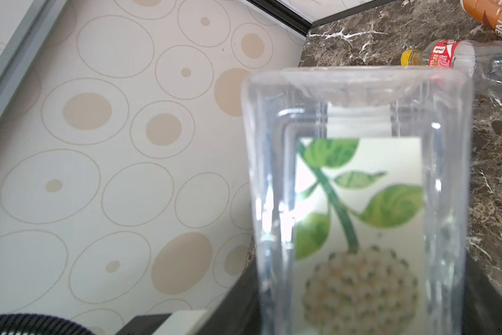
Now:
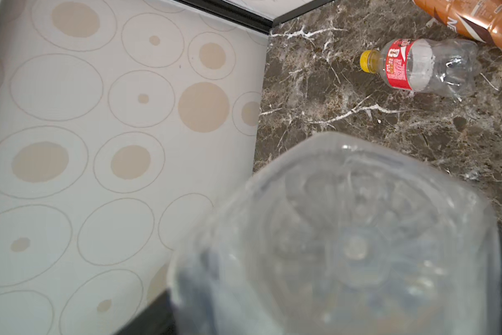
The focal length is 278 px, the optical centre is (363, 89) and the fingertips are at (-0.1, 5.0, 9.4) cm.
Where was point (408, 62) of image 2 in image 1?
[453, 59]
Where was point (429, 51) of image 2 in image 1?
[474, 52]
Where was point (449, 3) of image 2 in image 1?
[500, 7]
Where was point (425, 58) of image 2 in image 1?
[470, 58]
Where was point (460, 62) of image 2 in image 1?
out of view
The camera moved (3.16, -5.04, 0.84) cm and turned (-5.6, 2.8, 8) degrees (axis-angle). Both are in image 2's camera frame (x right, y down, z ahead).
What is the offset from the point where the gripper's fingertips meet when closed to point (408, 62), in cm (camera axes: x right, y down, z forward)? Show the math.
Same point in image 1: (453, 59)
Lens distortion: small
With the camera's turn undone = (453, 59) rotated by (5.6, -2.8, -8) degrees = (433, 20)
Parallax in y = 20 - 62 = -42 px
Pixels from centre = 20 - 89 = -69 px
Depth = (focal length · move down - pixels from centre · move ahead) / parallax = (278 · (-5.04) - (-69) · 0.84) / (-42) = (-1401.12 - (-57.96)) / (-42) = -1343.16 / (-42) = 32.0 cm
Right of the camera ≈ 5.1 cm
Down from the camera ≈ -2.9 cm
From the fingertips = (right, down, depth) - fingertips = (5.1, -2.9, 32.0) - (-0.1, 5.0, 9.4) = (5.2, -7.9, 22.6) cm
Would closing now pinch that exact spot? no
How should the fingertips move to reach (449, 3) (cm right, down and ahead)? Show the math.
Same point in image 1: (500, 7)
Lens distortion: small
With the camera's turn undone = (500, 7) rotated by (5.6, -2.8, -8) degrees = (474, -39)
Parallax in y = -39 - 3 = -42 px
Pixels from centre = -39 - 89 = -128 px
Depth = (focal length · move down - pixels from centre · move ahead) / parallax = (278 · (-5.04) - (-128) · 0.84) / (-42) = (-1401.12 - (-107.52)) / (-42) = -1293.6 / (-42) = 30.8 cm
Right of the camera ≈ 9.5 cm
Down from the camera ≈ -8.8 cm
From the fingertips = (right, down, depth) - fingertips = (9.5, -8.8, 30.8) - (-0.1, 5.0, 9.4) = (9.6, -13.8, 21.4) cm
Would closing now pinch that exact spot? no
